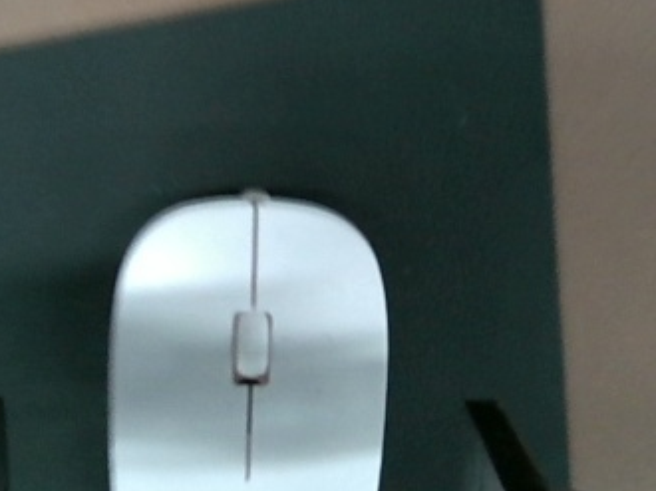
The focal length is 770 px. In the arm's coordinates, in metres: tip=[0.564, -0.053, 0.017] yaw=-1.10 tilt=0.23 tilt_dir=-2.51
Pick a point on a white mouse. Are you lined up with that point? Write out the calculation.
White mouse: pixel (249, 327)
Spot straight below the gripper: (232, 438)
Offset right in the image ≈ 0.005 m
Offset up in the image ≈ 0.027 m
Image right, in the arm's axes = (cos(yaw), sin(yaw)) = (cos(-1.10), sin(-1.10)) = (0.454, -0.891)
Image up, in the arm's axes = (-sin(yaw), cos(yaw)) = (0.891, 0.454)
Move = offset right × image right + offset up × image up = 0.005 × (0.454, -0.891) + 0.027 × (0.891, 0.454) = (0.026, 0.008) m
Goal = tip + move = (0.564, -0.053) + (0.026, 0.008) = (0.590, -0.045) m
Distance to move = √(0.026² + 0.008²) = 0.027 m
Lined up (within 0.02 m)? 0.027 ≥ 0.02, so no
